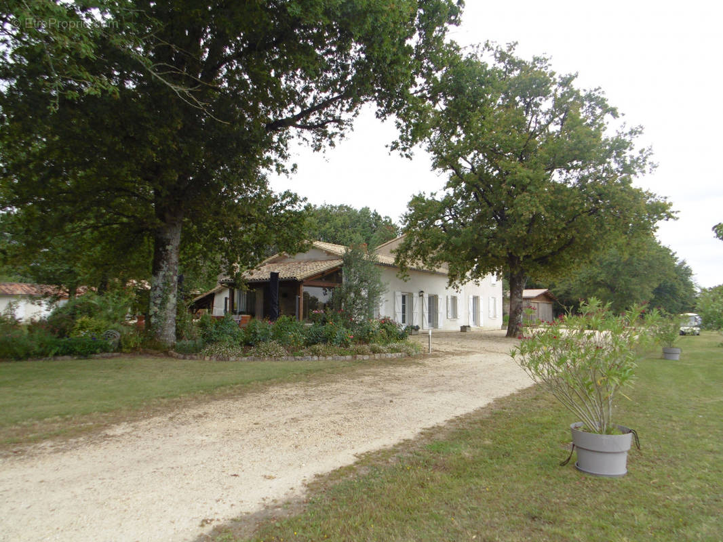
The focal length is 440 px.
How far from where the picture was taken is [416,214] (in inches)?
784

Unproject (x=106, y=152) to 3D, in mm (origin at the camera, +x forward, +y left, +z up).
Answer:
(9500, 5542, 2590)

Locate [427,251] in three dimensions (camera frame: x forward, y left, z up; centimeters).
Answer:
(1953, -296, 90)

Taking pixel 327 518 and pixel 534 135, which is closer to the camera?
pixel 327 518

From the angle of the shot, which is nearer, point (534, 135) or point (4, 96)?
point (4, 96)

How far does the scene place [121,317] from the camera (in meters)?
11.7

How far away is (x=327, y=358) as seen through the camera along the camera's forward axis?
11086mm

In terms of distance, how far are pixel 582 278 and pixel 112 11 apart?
124 ft

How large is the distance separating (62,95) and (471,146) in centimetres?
1442

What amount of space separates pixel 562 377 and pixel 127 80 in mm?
9316

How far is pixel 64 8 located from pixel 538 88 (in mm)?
17830

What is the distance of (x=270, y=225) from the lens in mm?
14078

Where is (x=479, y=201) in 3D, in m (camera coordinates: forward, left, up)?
(19.47, -5.28, 3.10)

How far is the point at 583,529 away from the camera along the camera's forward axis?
9.16ft

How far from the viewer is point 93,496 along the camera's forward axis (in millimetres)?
3225

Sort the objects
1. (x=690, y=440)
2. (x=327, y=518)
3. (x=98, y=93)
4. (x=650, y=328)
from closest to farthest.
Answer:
1. (x=327, y=518)
2. (x=650, y=328)
3. (x=690, y=440)
4. (x=98, y=93)

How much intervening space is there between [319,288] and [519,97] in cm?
1212

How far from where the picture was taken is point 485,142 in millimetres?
17969

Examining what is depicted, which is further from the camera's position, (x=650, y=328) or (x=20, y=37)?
(x=20, y=37)

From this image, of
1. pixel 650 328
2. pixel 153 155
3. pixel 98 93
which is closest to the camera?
pixel 650 328

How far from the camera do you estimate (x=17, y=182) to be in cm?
1061

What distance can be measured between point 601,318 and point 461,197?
16420 millimetres

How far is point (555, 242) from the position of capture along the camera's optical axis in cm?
1841
